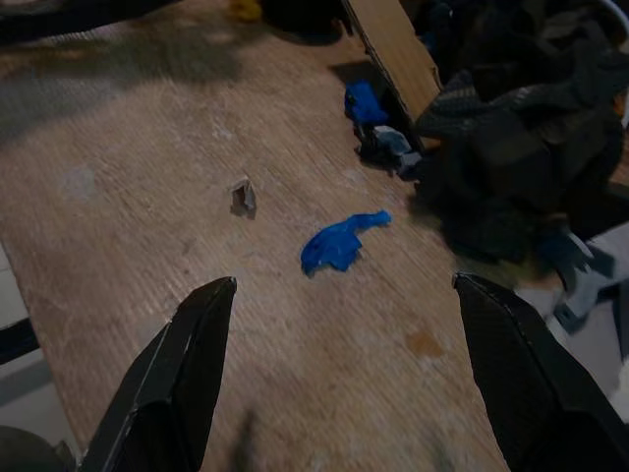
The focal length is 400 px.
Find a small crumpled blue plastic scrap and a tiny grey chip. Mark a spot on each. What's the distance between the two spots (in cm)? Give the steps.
Small crumpled blue plastic scrap: at (336, 244), depth ~ 19.7 cm
Tiny grey chip: at (244, 198), depth ~ 21.1 cm
Offset across the image ~ 5.4 cm
Depth offset = 21.1 - 19.7 = 1.4 cm
Total distance = sqrt(offset across the image**2 + depth offset**2) = sqrt(5.4**2 + 1.4**2) = 5.6 cm
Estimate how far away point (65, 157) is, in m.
0.213
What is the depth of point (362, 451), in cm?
14.6
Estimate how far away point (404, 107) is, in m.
0.235
